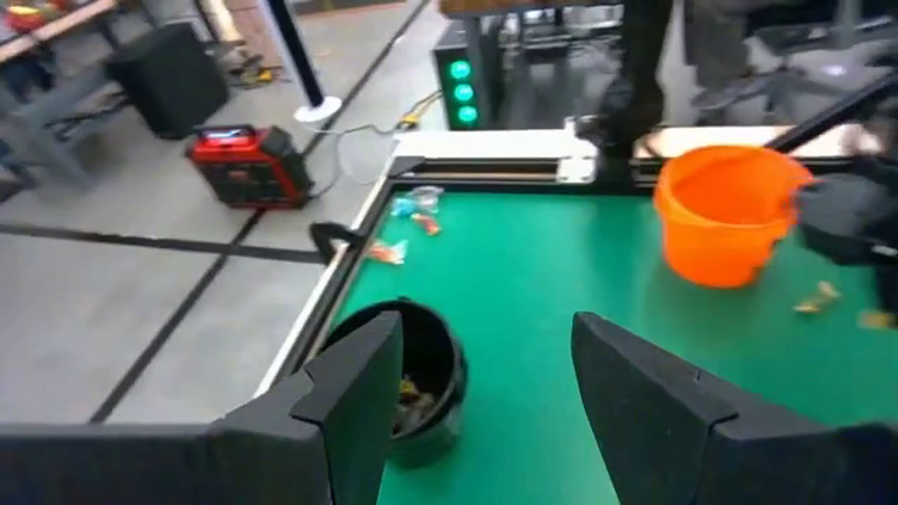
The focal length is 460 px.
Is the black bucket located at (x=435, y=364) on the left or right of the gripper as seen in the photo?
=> left
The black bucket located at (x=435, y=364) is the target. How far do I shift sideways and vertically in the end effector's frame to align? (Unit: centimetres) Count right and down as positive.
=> -2.9, 21.9
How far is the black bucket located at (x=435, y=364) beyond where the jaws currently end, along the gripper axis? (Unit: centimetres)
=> 32.3
